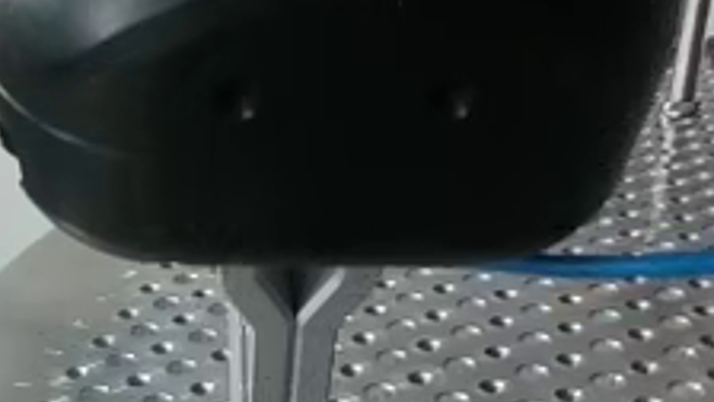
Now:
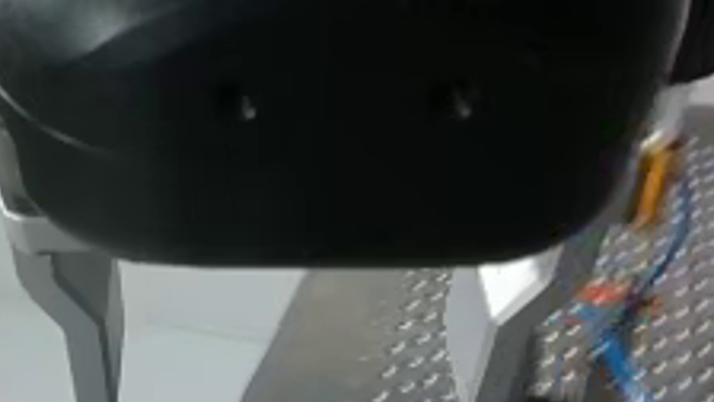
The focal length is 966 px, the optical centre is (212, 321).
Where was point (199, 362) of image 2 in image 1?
out of view
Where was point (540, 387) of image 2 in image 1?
hidden
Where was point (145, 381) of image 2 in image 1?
out of view
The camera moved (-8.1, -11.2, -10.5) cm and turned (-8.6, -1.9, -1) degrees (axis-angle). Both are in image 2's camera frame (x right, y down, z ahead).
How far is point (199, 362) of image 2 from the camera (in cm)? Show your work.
Same point in image 1: out of view, so can't triangulate
Depth ≈ 162.1 cm
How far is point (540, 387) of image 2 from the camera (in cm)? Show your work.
Same point in image 1: hidden, so can't triangulate
Depth ≈ 46.0 cm
